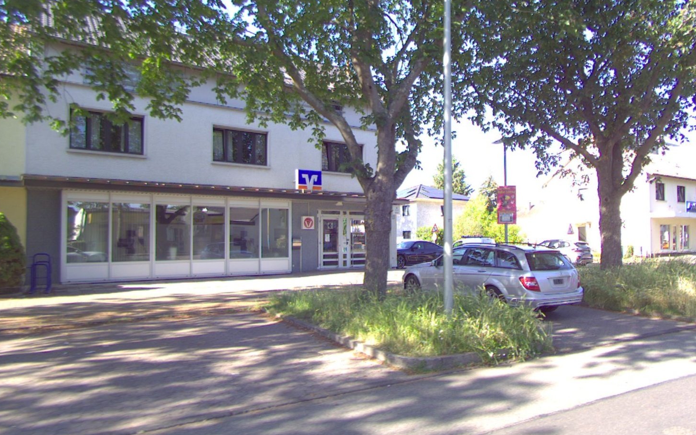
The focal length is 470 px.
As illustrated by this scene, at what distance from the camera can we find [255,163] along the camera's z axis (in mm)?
18267

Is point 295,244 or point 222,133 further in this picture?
point 295,244

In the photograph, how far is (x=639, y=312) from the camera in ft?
31.9

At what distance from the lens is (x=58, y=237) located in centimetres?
1437

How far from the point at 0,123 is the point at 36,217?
9.11 feet

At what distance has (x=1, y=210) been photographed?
1397 centimetres

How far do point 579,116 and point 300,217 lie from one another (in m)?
10.9

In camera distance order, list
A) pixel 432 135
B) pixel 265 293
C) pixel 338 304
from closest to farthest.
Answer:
pixel 338 304 < pixel 265 293 < pixel 432 135

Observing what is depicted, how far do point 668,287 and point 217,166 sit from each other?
1429cm

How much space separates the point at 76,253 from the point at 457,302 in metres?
12.5

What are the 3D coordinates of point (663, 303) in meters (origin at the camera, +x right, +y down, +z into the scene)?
(6.53, 1.71, 9.59)

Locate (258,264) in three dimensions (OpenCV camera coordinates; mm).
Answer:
(-3359, 1716, 17775)

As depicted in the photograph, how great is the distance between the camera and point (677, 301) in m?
9.53

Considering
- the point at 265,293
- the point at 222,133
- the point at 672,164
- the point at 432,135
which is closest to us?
the point at 265,293

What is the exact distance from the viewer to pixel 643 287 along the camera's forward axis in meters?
9.96

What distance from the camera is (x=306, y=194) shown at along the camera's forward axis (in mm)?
17929

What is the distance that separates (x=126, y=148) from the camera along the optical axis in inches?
642

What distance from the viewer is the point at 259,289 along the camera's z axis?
12.8m

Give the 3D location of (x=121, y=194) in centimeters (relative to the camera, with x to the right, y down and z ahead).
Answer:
(-734, -71, 1534)

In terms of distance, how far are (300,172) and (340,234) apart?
392cm

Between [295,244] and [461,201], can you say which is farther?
[461,201]

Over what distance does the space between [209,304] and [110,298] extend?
8.88ft
